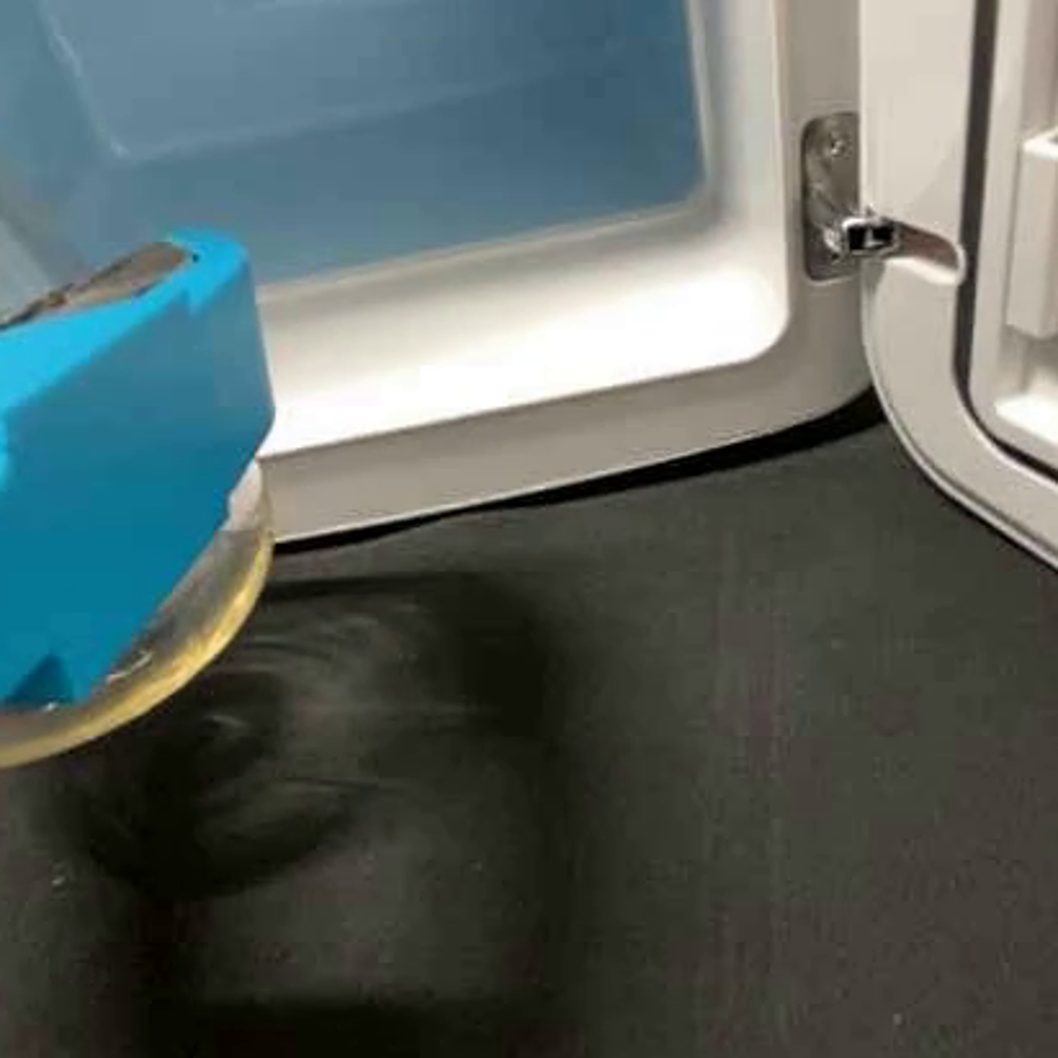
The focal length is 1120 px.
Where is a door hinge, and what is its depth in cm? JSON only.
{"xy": [848, 232], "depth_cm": 21.8}
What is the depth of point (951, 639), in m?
0.215
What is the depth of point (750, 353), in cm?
25.1
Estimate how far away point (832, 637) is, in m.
0.221
